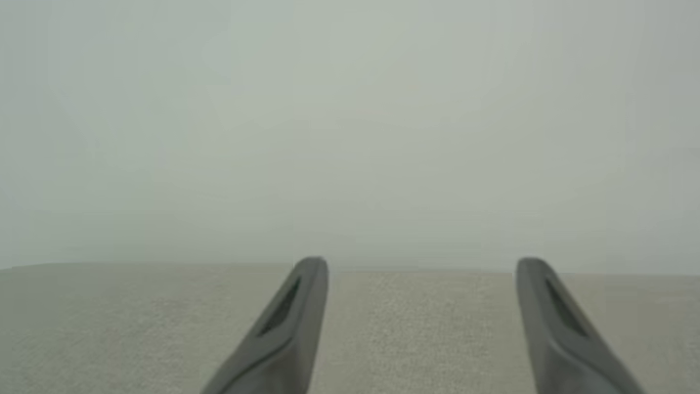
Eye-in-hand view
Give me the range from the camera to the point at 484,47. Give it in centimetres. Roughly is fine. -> 53 cm
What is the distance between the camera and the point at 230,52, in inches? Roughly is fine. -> 25 in
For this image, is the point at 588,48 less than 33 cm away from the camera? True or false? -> False
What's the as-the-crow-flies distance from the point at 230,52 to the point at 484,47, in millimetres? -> 317 mm
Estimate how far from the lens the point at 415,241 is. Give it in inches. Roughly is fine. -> 25 in
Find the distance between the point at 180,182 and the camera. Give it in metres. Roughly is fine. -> 0.75 m
